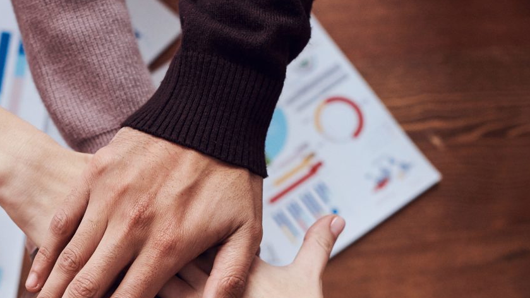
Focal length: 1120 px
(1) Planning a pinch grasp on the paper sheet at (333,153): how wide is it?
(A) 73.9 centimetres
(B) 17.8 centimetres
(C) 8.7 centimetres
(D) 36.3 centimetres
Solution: B
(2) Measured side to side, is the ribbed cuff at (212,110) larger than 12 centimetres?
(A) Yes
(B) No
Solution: B
